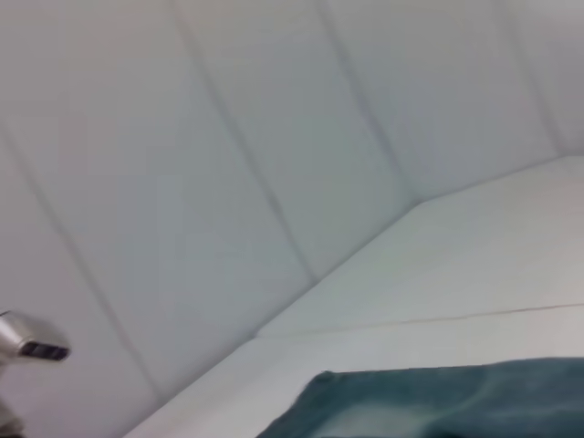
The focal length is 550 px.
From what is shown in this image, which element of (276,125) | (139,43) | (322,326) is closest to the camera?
(322,326)

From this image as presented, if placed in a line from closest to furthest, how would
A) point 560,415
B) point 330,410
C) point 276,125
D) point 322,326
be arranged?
1. point 560,415
2. point 330,410
3. point 322,326
4. point 276,125

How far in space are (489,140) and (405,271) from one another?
40.3cm

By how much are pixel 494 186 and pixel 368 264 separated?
1.018 feet

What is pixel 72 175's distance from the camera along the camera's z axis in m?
0.932

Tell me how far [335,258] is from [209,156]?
35.4cm

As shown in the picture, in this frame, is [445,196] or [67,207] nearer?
[67,207]

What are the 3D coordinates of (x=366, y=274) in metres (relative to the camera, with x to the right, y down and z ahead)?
(0.131, 0.102, 1.043)

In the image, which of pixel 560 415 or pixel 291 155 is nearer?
pixel 560 415

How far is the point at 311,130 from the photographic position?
3.976 ft

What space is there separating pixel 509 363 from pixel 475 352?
90mm

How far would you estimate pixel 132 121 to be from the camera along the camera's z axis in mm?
998

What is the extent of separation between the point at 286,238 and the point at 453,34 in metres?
0.528

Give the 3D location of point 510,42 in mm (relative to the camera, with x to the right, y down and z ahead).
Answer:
(398, -333, 1042)

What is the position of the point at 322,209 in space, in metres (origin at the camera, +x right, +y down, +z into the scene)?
(0.056, -0.024, 1.203)

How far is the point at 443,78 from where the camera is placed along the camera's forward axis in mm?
1167

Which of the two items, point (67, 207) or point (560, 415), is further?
point (67, 207)

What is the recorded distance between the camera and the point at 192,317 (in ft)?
3.323

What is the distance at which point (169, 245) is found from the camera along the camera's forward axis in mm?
1005

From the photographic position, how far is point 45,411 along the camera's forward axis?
2.843ft

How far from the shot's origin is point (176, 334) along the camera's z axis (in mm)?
993

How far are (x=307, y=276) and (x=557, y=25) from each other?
65.8cm

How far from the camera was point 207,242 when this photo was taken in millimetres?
1046
